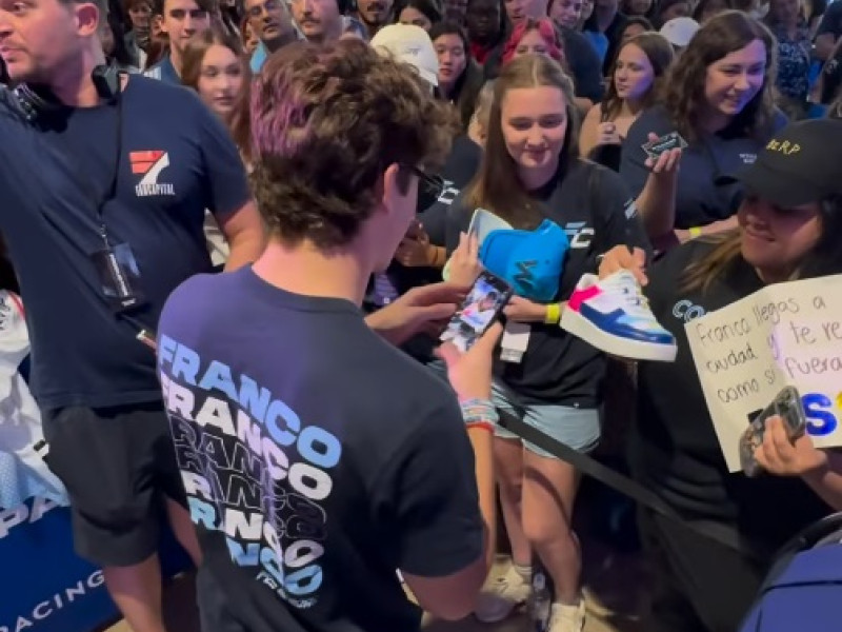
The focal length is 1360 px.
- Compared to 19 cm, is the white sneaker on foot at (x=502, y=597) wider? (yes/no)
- no
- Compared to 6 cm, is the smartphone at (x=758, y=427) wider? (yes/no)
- yes
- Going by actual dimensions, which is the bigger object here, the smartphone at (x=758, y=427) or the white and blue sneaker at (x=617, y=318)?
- Going with the white and blue sneaker.
